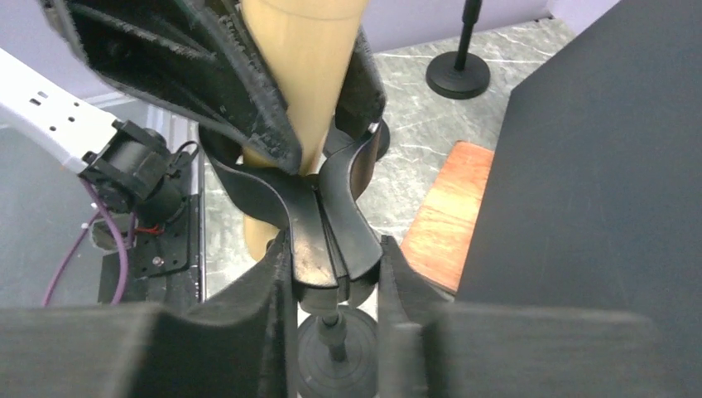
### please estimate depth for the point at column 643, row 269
It's 22.0 centimetres away.

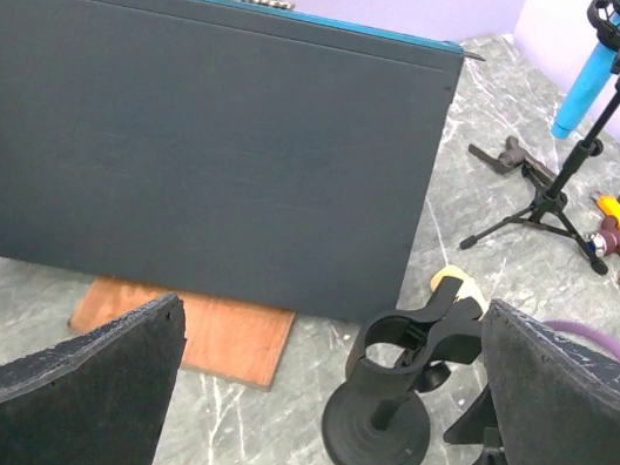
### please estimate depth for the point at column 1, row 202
It's 53.2 centimetres away.

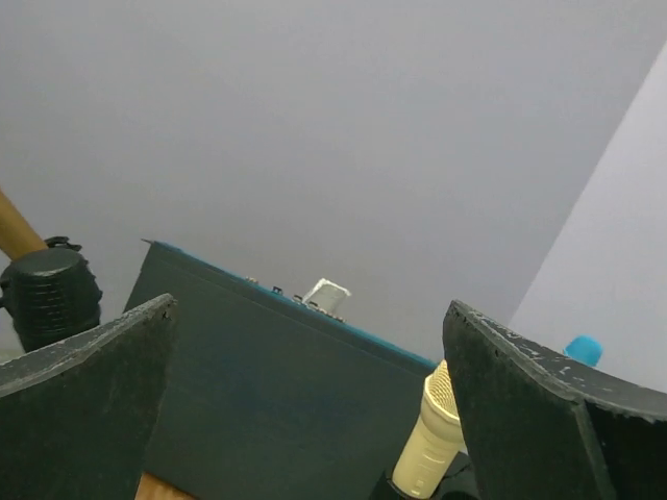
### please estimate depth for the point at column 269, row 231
It's 82.3 centimetres away.

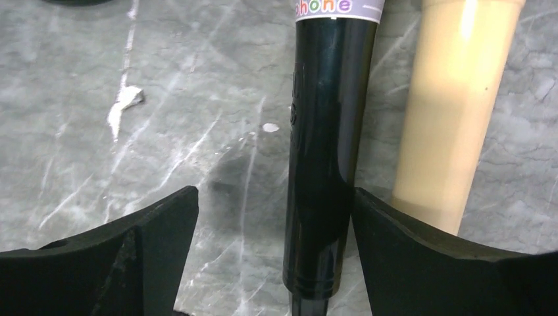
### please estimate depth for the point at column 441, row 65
It's 11.3 centimetres away.

